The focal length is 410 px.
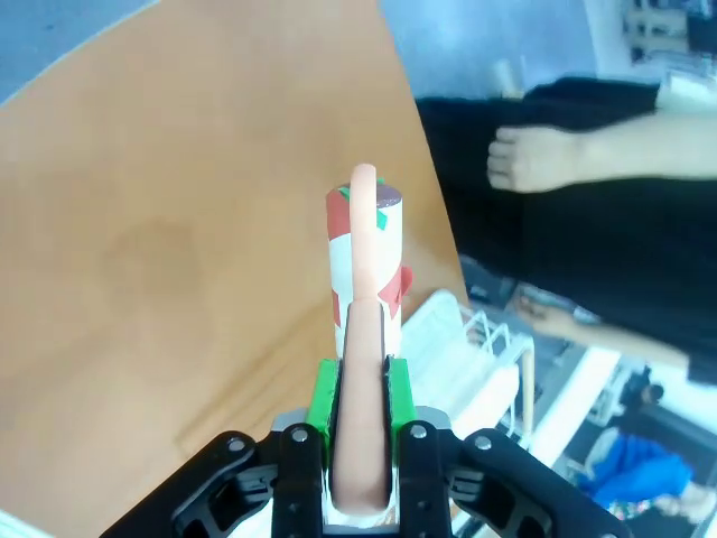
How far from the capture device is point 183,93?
0.259 meters

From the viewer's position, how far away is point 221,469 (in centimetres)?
9.1

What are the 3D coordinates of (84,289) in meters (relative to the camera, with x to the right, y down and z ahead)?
(-0.202, 0.011, 0.253)

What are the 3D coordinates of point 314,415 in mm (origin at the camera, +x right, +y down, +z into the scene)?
(-13, 42, 118)

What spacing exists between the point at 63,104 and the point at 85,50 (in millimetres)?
39

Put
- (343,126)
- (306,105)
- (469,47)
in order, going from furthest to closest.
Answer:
1. (469,47)
2. (343,126)
3. (306,105)

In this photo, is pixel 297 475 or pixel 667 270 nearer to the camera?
pixel 297 475

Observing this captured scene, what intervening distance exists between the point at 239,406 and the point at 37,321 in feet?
0.697

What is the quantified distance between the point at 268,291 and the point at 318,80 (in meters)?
0.195

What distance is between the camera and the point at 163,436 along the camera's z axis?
331mm

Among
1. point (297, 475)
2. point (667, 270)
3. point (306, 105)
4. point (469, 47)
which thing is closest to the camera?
point (297, 475)

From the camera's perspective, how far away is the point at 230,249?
326 mm

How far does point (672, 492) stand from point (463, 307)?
175.0cm

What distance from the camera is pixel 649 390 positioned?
12.299ft

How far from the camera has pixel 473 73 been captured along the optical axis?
5.466ft

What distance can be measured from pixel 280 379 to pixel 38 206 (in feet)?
0.924

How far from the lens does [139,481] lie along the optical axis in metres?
0.324

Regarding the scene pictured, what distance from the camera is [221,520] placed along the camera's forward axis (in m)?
0.092

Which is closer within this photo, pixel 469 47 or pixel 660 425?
pixel 469 47

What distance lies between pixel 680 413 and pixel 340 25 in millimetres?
5323

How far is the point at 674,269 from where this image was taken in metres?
0.442

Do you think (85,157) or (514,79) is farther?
(514,79)

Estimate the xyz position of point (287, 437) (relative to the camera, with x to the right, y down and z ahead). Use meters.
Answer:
(-0.019, 0.044, 0.104)
